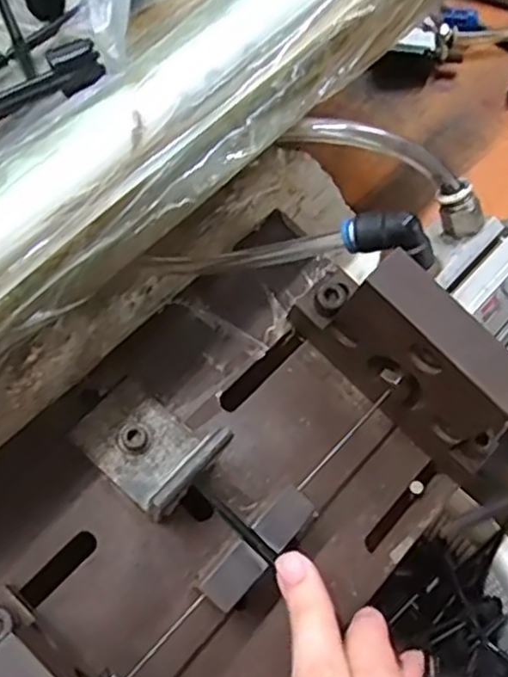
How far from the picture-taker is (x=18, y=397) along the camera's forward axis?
282mm

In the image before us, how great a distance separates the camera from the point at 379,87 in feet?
1.49

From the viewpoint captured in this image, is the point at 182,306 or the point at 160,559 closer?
the point at 160,559

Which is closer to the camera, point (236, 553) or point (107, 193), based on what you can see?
point (107, 193)

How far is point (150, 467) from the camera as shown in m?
0.26

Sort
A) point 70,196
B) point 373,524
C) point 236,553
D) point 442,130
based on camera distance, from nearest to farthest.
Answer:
point 70,196 → point 236,553 → point 373,524 → point 442,130

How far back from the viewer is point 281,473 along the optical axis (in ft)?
0.91

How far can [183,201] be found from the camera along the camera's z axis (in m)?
0.23

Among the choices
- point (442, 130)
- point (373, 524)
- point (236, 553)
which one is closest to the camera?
point (236, 553)

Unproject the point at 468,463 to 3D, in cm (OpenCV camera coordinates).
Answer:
(8.9, 5.2, 27.2)

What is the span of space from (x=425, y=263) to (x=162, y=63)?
0.12 meters

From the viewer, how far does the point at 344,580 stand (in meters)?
0.26

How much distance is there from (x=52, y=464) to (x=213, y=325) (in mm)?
88

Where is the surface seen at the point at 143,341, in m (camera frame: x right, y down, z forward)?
(-0.047, 0.002, 0.286)

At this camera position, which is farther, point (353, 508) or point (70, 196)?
point (353, 508)

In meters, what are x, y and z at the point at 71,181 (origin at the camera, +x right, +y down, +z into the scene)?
(-0.054, -0.047, 0.205)

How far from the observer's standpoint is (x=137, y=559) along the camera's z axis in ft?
0.83

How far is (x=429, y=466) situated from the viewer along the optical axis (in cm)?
28.9

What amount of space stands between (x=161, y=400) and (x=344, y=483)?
0.08 meters

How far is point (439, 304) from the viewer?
236mm

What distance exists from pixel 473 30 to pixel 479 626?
404mm

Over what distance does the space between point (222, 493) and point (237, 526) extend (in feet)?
0.11

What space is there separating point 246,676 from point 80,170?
19.0 cm
